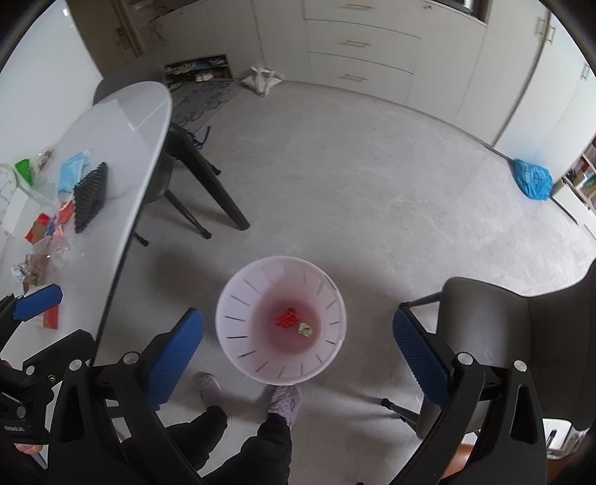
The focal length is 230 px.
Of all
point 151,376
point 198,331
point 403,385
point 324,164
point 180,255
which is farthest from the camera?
point 324,164

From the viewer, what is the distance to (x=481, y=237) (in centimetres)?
97.2

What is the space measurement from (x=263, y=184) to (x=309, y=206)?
0.284 meters

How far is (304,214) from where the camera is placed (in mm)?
1094

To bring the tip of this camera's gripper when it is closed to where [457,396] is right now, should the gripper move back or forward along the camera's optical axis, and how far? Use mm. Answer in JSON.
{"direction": "back", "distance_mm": 83}

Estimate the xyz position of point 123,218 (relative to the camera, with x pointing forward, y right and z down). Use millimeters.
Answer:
(264, -256, -41)

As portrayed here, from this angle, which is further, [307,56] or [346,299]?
[307,56]

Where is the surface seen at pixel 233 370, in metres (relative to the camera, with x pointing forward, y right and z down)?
(0.834, -0.268, 0.520)

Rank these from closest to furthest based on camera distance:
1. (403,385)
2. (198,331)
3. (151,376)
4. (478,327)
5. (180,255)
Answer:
1. (151,376)
2. (198,331)
3. (478,327)
4. (403,385)
5. (180,255)

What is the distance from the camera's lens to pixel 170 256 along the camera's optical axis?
1.063m

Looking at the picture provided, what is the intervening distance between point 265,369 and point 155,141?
49.3 centimetres

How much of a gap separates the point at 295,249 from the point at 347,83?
1.373 metres

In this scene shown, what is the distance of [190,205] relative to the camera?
1.178 metres

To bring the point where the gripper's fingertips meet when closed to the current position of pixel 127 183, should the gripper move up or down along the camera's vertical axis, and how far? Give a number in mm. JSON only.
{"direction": "up", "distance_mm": 140}

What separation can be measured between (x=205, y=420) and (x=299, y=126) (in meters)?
1.626

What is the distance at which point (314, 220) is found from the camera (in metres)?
1.078

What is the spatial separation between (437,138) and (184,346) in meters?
1.742

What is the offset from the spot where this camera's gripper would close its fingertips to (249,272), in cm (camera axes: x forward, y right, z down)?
(33.7, -10.2, 1.8)

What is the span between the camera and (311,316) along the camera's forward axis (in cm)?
60.5

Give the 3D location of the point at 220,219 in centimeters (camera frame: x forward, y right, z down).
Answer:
(112.2, -39.3, -13.6)

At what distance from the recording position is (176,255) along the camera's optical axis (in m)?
1.060

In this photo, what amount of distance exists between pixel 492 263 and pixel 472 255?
15.5 centimetres

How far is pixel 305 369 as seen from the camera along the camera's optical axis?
0.414 meters

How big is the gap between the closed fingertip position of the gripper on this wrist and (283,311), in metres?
0.514

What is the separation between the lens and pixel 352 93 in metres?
1.492

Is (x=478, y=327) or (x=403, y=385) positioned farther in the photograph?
(x=403, y=385)
